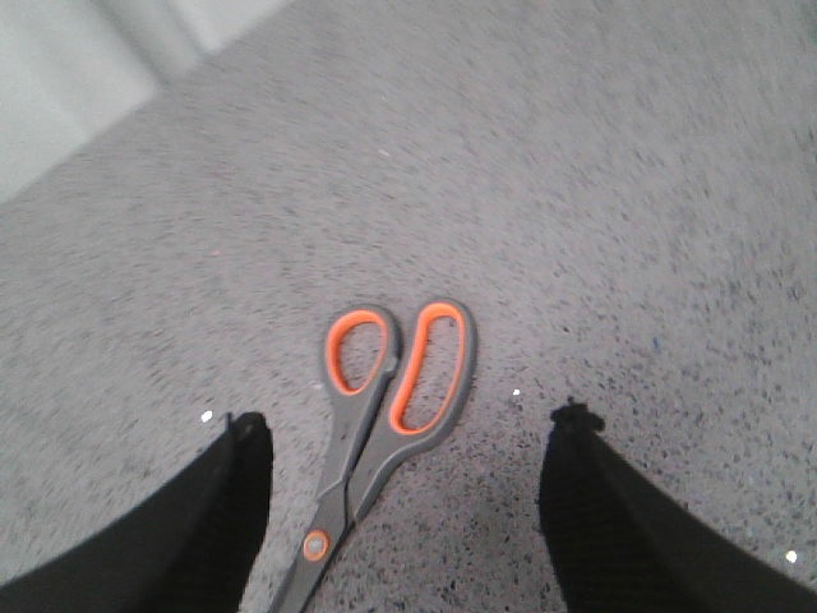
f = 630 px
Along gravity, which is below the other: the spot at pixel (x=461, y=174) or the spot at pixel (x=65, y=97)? The spot at pixel (x=461, y=174) is lower.
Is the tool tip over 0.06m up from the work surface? yes
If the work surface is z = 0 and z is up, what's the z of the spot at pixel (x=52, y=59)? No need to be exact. It's 0.06m up.
